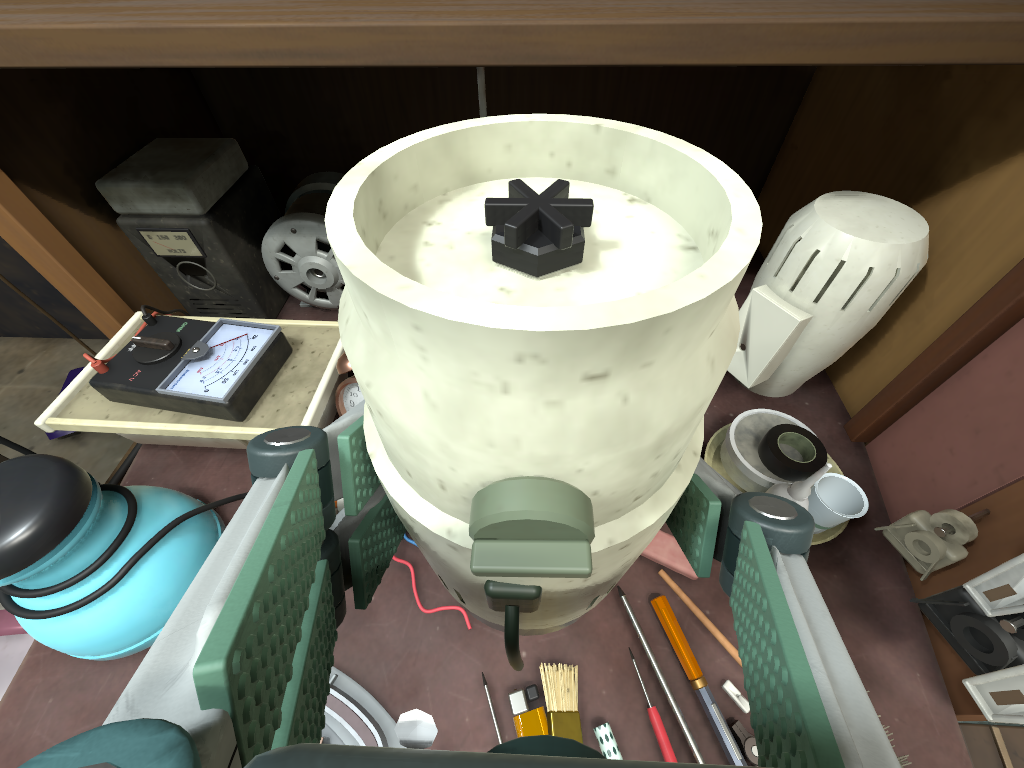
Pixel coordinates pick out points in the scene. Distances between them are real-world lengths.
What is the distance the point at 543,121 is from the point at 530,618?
158 millimetres

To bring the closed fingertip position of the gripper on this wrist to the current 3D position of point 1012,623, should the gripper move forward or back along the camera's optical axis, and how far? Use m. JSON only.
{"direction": "forward", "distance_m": 0.056}

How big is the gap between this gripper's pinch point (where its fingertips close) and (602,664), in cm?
23.0

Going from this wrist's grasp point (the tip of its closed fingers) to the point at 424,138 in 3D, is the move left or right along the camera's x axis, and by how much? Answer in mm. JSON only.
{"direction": "left", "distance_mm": 27}

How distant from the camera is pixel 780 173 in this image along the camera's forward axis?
1.927 feet

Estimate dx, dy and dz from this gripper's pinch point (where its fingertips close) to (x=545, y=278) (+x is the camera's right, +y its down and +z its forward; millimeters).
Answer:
(0, -54, -85)

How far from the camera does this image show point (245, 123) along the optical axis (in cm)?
60.0

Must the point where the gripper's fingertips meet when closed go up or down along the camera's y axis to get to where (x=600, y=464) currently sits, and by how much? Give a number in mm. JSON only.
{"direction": "up", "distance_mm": 18}

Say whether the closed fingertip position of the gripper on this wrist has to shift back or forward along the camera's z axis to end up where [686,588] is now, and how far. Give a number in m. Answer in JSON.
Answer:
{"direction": "forward", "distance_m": 0.169}

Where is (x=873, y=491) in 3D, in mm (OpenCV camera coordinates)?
(334, 99, 392)

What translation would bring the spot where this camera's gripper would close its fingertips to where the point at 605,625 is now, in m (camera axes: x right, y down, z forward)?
(0.065, 0.154, 0.154)

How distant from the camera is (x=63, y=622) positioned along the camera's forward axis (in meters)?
0.279

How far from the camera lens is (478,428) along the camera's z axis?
0.072 meters

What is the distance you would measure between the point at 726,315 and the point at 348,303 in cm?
7.7

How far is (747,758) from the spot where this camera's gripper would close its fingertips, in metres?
0.271

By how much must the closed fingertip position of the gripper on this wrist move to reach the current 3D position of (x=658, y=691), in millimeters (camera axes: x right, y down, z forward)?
(97, 186, 127)

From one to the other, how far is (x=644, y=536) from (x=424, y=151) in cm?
11.0

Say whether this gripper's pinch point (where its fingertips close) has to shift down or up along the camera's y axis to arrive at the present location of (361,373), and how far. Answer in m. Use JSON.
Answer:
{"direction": "up", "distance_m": 0.034}

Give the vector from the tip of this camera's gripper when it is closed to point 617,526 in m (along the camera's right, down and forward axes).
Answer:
(0.019, 0.002, -0.071)

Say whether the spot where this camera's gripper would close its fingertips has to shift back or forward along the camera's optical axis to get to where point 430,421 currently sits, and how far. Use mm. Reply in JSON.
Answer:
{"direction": "back", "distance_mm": 98}
